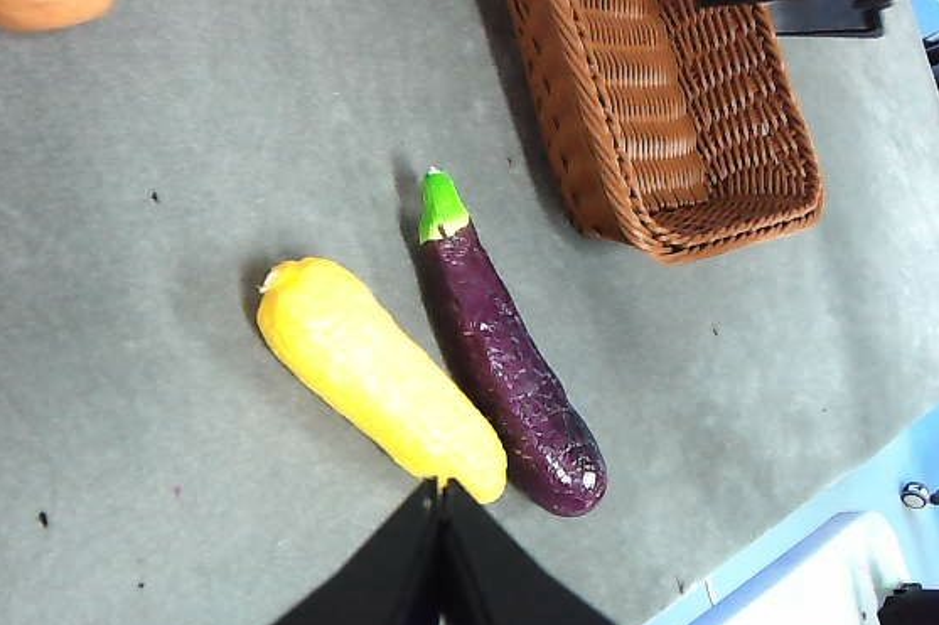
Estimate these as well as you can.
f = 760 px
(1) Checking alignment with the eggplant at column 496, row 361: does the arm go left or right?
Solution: Right.
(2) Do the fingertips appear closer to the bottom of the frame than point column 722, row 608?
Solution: No.
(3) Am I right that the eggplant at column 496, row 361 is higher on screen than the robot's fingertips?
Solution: Yes.
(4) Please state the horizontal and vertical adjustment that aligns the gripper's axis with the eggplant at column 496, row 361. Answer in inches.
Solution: Right by 1.0 inches; down by 2.1 inches.
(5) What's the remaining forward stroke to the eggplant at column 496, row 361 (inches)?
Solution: 7.9 inches.
